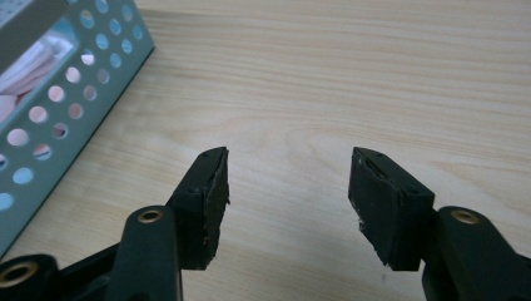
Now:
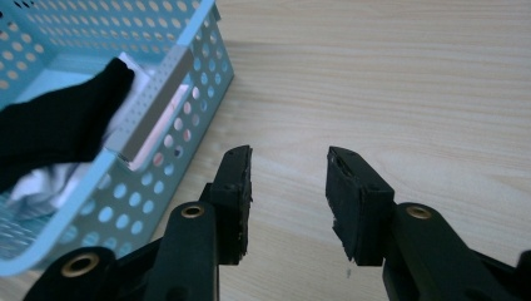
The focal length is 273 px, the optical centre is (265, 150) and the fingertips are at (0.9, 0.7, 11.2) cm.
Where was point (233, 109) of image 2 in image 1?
[148, 85]
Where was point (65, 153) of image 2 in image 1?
out of view
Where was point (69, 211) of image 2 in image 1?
out of view
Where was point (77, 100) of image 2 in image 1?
out of view
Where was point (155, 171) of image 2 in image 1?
[14, 153]
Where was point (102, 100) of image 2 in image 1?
out of view
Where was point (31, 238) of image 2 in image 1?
out of view
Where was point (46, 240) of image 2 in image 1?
out of view
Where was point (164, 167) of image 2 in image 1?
[32, 149]
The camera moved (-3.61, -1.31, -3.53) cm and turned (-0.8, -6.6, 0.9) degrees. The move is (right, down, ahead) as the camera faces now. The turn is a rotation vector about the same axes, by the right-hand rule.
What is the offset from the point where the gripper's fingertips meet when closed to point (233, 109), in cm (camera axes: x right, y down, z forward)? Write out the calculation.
Same point in image 1: (148, 85)
Lens distortion: small
With the camera's turn undone = (148, 85) rotated by (0.8, 6.6, -0.9) degrees = (182, 85)
Parallax in x = 182 - 233 = -51 px
Pixels from centre = 182 - 265 = -83 px
Depth = (focal length × move right - pixels from centre × move ahead) / parallax = (273 × (-3.61) - (-83) × (-3.53)) / (-51) = (-985.53 - 292.99) / (-51) = -1278.52 / (-51) = 25.1 cm
Right of the camera = (x - centre x) × depth / focal length = (233 - 265) × 25.1 / 273 = -2.9 cm
Down from the camera = (y - centre y) × depth / focal length = (109 - 150) × 25.1 / 273 = -3.8 cm
Offset = (right, down, depth) - fingertips = (-2.9, -3.8, 25.1) - (0.9, 0.7, 11.2) = (-3.8, -4.5, 13.9) cm
Would the fingertips close on that exact spot? no
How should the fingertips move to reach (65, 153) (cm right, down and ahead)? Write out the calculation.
Same point in image 1: out of view, so can't triangulate
Depth by eye ≈ 21.2 cm
Right of the camera = (x - centre x) × depth / focal length = (65 - 265) × 21.2 / 273 = -15.5 cm
Down from the camera = (y - centre y) × depth / focal length = (153 - 150) × 21.2 / 273 = 0.2 cm
Offset = (right, down, depth) - fingertips = (-15.5, 0.2, 21.2) - (0.9, 0.7, 11.2) = (-16.4, -0.5, 10.0) cm
Would the fingertips close on that exact spot? no
